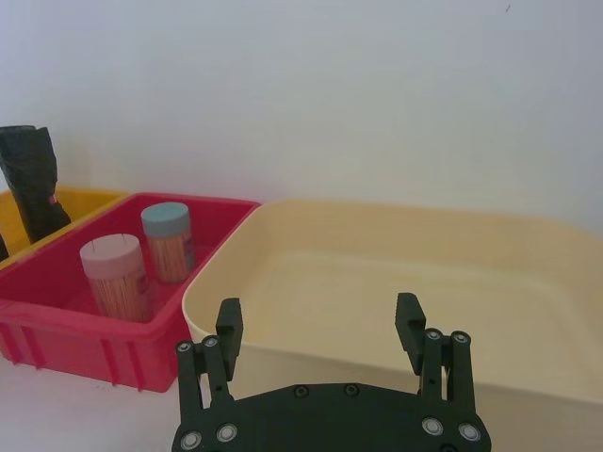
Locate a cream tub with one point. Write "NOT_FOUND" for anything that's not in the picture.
(395, 274)

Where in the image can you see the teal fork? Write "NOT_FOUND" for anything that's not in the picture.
NOT_FOUND

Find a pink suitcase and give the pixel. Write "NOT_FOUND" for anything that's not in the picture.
NOT_FOUND

